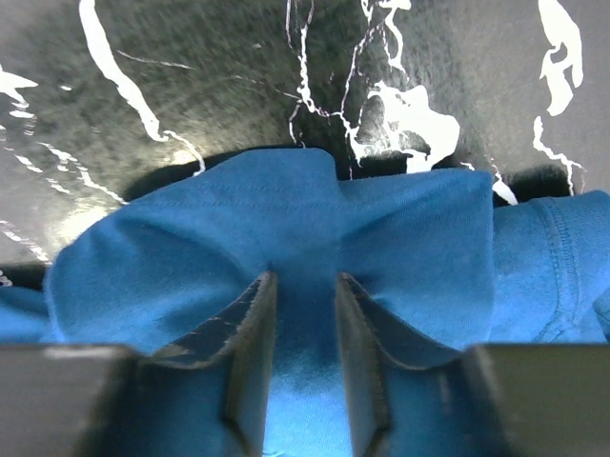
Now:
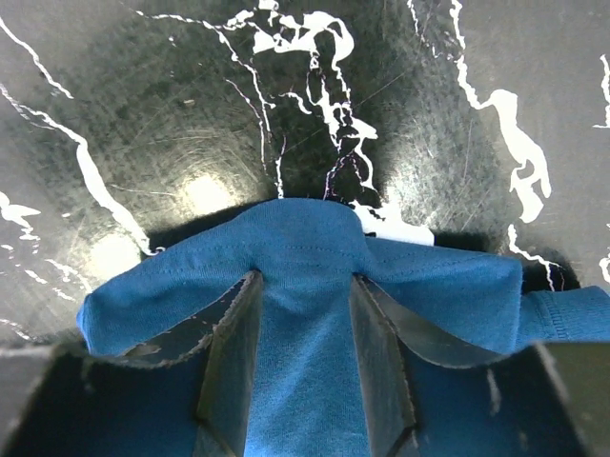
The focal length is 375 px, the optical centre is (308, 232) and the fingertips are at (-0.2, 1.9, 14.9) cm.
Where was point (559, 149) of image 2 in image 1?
[597, 29]
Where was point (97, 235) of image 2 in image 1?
[100, 114]
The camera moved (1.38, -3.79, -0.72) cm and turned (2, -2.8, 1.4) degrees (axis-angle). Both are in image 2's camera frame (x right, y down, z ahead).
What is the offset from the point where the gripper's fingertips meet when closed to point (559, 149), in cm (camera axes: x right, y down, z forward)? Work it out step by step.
Match in image 1: (597, 29)
Lens distortion: small
Corrected for the turn = (597, 29) rotated by (-2, 2.8, -1.4) degrees = (616, 31)
Disparity in y = 31 − 149 = -118 px
Pixels from centre = 31 − 232 = -201 px
Depth = (focal length × move down − pixels from centre × move ahead) ÷ disparity = (375 × (-3.79) − (-201) × (-0.72)) ÷ (-118) = (-1421.25 − 144.72) ÷ (-118) = -1565.97 ÷ (-118) = 13.3 cm
Right of the camera ≈ 9.1 cm
Down from the camera ≈ -3.0 cm
From the fingertips = (right, down, depth) − fingertips = (9.1, -3.0, 13.3) − (-0.2, 1.9, 14.9) = (9.3, -4.9, -1.6) cm
Would closing now pinch that exact spot? no
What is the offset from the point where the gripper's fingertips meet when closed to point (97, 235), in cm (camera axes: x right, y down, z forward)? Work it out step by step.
Match in image 1: (100, 114)
Lens distortion: small
Corrected for the turn = (100, 114) rotated by (-2, 2.8, -1.4) degrees = (123, 136)
Disparity in y = 136 − 235 = -99 px
Pixels from centre = 136 − 232 = -96 px
Depth = (focal length × move down − pixels from centre × move ahead) ÷ disparity = (375 × (-3.79) − (-96) × (-0.72)) ÷ (-99) = (-1421.25 − 69.12) ÷ (-99) = -1490.37 ÷ (-99) = 15.1 cm
Right of the camera = (x − centre x) × depth ÷ focal length = (97 − 308) × 15.1 ÷ 375 = -8.5 cm
Down from the camera = (y − centre y) × depth ÷ focal length = (235 − 232) × 15.1 ÷ 375 = 0.1 cm
From the fingertips = (right, down, depth) − fingertips = (-8.5, 0.1, 15.1) − (-0.2, 1.9, 14.9) = (-8.3, -1.8, 0.2) cm
Would closing now pinch that exact spot? no
